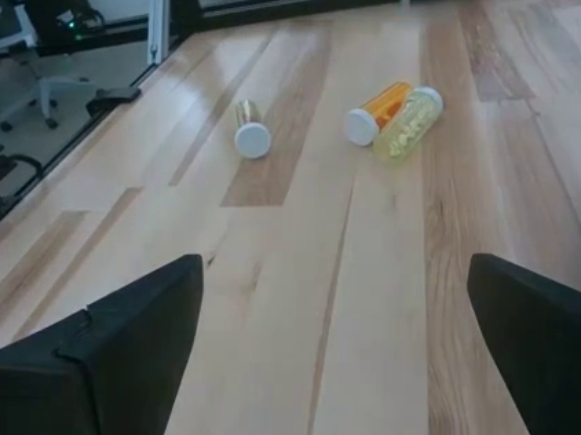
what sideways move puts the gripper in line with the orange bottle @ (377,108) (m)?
Right by 0.049m

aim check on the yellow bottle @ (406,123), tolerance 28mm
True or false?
False

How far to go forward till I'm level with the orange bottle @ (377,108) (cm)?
22.9cm

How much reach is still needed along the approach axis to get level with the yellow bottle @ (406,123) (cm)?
21.0cm

